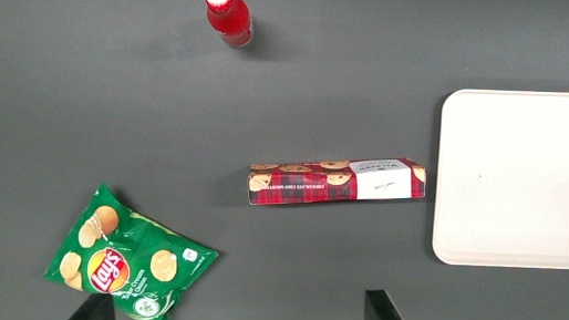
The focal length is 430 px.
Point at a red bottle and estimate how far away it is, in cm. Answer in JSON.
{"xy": [228, 16], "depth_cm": 45.5}
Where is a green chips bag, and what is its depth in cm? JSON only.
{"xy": [131, 258], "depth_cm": 59.8}
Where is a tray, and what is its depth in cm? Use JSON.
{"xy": [531, 176], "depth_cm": 61.7}
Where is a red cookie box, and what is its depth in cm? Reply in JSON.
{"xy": [337, 181], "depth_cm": 54.8}
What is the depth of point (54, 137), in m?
0.613
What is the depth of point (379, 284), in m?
0.642
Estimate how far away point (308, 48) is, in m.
0.600
